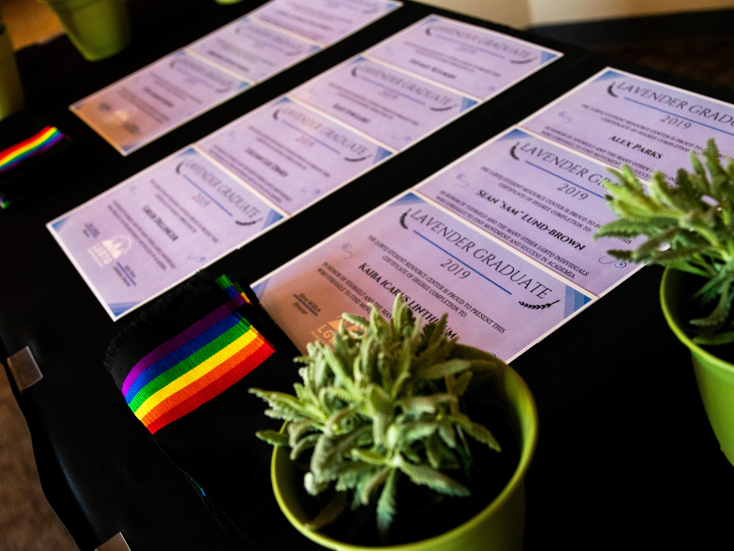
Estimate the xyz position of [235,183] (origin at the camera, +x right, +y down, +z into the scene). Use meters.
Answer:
(-0.21, -0.15, 1.08)

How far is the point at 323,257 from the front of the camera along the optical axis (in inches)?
35.1

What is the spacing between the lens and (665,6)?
7.82 ft

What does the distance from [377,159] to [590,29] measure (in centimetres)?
189

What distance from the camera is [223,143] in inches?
46.5

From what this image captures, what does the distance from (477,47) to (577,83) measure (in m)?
0.24

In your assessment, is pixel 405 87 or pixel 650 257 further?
pixel 405 87

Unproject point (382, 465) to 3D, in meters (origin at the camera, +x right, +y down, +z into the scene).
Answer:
(0.01, 0.13, 0.44)

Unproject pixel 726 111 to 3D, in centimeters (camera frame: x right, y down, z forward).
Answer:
(48, -22, 87)

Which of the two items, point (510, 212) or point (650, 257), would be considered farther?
point (510, 212)

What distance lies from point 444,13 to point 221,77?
466 mm

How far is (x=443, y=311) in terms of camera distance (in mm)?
753

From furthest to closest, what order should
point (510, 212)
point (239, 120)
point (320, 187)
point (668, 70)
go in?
point (668, 70) → point (239, 120) → point (320, 187) → point (510, 212)

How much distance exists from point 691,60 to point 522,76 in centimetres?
166

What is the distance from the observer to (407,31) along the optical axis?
4.25ft

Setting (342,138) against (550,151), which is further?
(342,138)

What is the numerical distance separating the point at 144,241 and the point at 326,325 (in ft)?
1.31

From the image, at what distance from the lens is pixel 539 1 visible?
8.23 ft

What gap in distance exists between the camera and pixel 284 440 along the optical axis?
49 cm

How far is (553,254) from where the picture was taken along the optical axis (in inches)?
30.6

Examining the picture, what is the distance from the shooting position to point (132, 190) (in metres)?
1.15

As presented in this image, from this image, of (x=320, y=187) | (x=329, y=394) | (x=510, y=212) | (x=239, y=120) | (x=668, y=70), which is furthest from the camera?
(x=668, y=70)

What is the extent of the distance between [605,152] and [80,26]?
1161 millimetres
